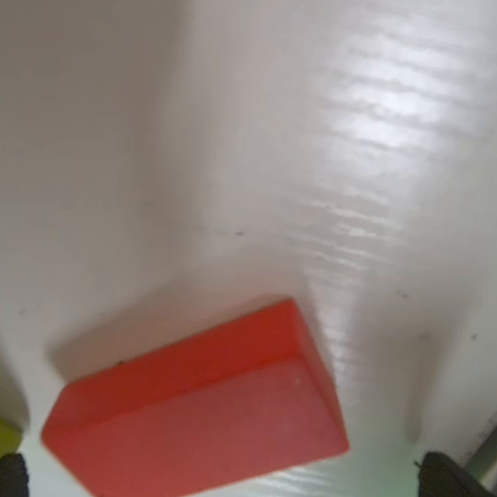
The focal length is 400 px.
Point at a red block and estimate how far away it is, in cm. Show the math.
Location: (219, 409)
Edge pixels: (163, 347), (217, 486)
Apparent size = sqrt((217 - 163)**2 + (486 - 347)**2) = 149 px
Actual size ~ 3.2 cm
Depth = focal length * actual size / apparent size = 400 * 3.2 / 149 = 8.6 cm
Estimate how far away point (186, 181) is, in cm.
7.6
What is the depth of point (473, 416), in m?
0.098
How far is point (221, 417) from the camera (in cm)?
8.1
